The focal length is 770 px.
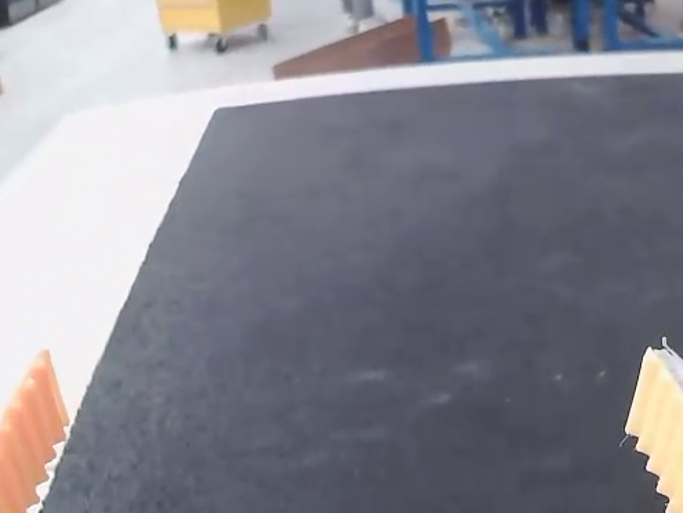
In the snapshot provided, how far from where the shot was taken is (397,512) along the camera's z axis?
1.147ft

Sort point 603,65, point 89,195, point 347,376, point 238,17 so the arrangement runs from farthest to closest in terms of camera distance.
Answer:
point 238,17
point 603,65
point 89,195
point 347,376

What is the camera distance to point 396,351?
467mm

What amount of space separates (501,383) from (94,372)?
0.857 feet

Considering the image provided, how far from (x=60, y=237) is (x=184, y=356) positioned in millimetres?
295

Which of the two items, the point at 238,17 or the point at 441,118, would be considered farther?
the point at 238,17

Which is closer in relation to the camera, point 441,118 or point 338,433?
point 338,433

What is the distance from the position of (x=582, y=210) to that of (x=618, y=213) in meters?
0.03

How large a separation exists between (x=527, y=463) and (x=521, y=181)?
0.35 metres

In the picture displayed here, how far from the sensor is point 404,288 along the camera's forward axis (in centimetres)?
53.0

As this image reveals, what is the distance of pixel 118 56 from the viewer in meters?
5.03

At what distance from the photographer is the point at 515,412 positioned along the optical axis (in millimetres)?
403

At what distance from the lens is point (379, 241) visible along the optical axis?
1.963ft

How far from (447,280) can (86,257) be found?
329mm

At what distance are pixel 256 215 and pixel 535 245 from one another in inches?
9.66

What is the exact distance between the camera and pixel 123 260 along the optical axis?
639 mm

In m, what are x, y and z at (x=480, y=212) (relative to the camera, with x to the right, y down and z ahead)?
(0.115, -0.036, 0.624)

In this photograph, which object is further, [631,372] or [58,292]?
[58,292]

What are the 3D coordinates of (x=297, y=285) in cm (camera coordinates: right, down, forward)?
(-3.1, 2.1, 55.2)

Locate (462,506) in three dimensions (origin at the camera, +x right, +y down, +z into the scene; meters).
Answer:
(0.058, 0.121, 0.347)

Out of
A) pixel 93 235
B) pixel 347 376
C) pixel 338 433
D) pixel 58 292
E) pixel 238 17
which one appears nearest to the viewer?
pixel 338 433

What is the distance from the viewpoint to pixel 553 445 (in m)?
0.38

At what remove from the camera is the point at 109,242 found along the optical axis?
2.221 feet
